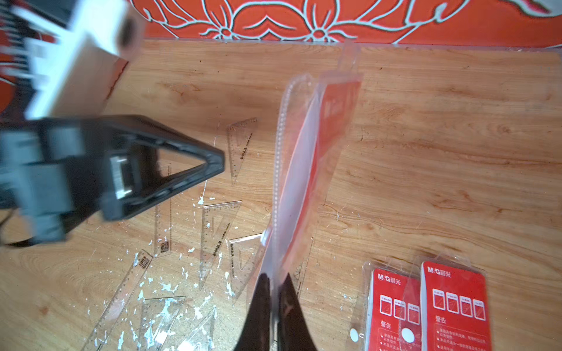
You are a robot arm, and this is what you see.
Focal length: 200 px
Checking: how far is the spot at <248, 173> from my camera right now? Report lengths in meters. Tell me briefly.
The camera sees the spot at <248, 173> at a depth of 0.358 m.
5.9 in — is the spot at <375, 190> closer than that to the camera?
no
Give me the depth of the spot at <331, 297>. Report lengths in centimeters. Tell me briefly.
The spot at <331, 297> lies at roughly 27.2 cm from the camera.
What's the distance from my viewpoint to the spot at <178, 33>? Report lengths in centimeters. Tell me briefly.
From the lens, the spot at <178, 33> is about 53.8 cm away.
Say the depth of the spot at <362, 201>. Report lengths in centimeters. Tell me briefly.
Measured from the camera, the spot at <362, 201> is 30.7 cm away.
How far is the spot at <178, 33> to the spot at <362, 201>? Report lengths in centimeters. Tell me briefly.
The spot at <362, 201> lies at a distance from the spot at <178, 33> of about 60.6 cm.
